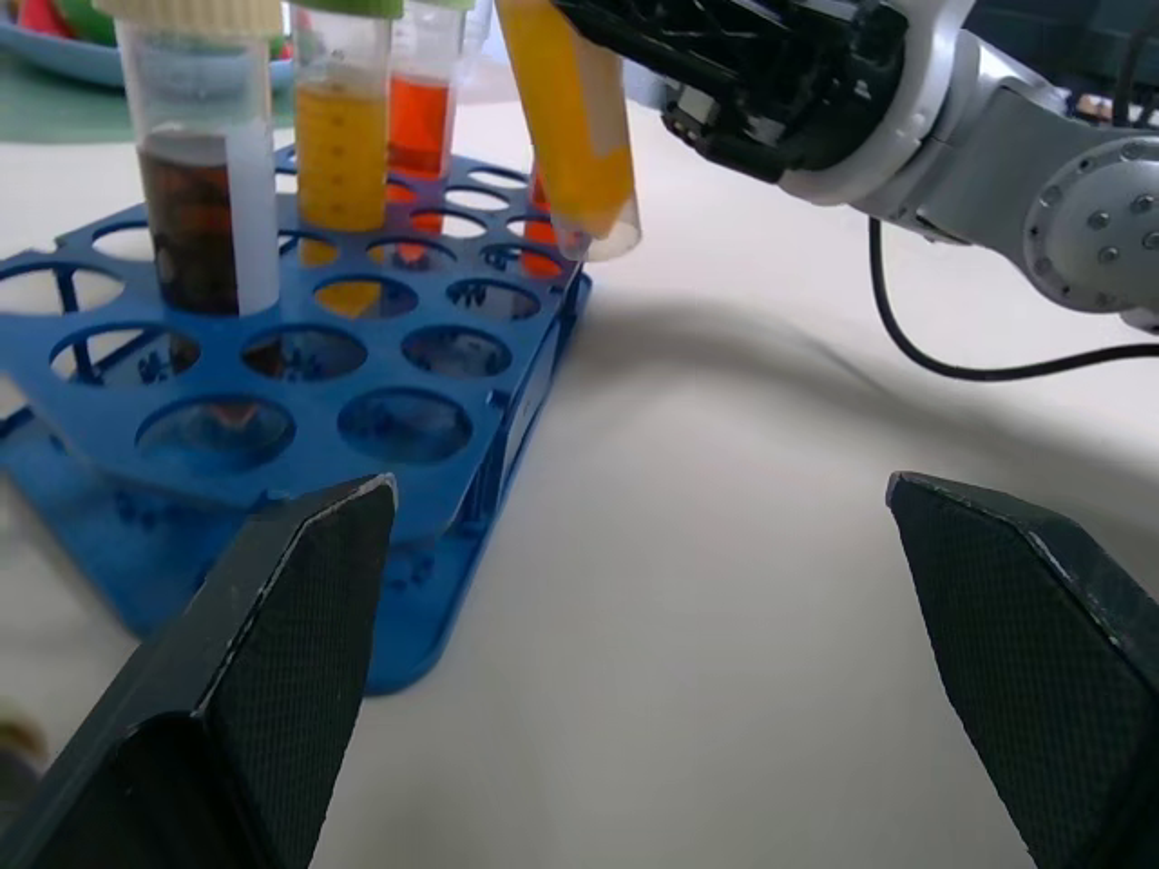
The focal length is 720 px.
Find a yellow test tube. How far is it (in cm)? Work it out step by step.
Pixel: (569, 80)
Endpoints: (531, 135), (626, 110)
Size in pixels = sqrt((626 - 531)^2 + (135 - 110)^2) = 98 px
Physical size ≈ 2.9 cm
Depth = focal length * physical size / size in pixels = 720 * 2.9 / 98 = 21.3 cm
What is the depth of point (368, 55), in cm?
21.2
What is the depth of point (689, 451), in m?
0.25
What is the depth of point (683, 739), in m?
0.15
